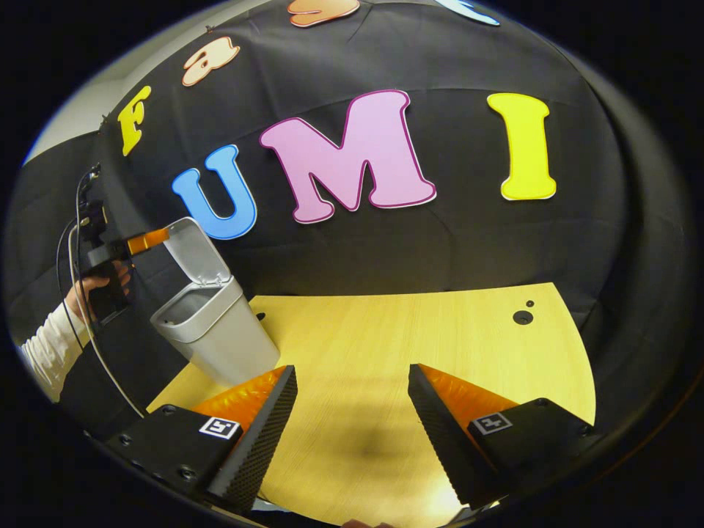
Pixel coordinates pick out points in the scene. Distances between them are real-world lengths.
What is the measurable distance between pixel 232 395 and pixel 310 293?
0.724 meters

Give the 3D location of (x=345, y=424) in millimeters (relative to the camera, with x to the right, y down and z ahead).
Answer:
(-10, 348, 353)

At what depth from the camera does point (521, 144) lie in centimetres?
34.1

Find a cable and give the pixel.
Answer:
(94, 345)

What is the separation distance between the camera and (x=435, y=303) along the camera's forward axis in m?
0.629

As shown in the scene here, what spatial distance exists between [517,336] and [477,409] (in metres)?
0.501

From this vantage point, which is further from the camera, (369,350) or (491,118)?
(369,350)

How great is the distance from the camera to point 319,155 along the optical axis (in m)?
0.479

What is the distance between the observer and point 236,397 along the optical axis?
3.58 inches

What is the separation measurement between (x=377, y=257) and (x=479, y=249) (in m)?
0.274

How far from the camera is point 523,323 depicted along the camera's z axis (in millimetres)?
460

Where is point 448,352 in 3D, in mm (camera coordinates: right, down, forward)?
(218, 223, 464)

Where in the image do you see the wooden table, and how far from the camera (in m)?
[388,345], 0.538 m

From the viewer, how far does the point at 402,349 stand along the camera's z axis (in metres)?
0.514

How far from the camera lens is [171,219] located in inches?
28.94

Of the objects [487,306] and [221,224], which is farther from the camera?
[221,224]

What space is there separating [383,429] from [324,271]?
52.0 centimetres

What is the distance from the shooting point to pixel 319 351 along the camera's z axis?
573mm

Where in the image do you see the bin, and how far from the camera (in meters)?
(210,331), 0.405 meters

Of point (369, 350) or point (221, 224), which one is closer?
point (369, 350)
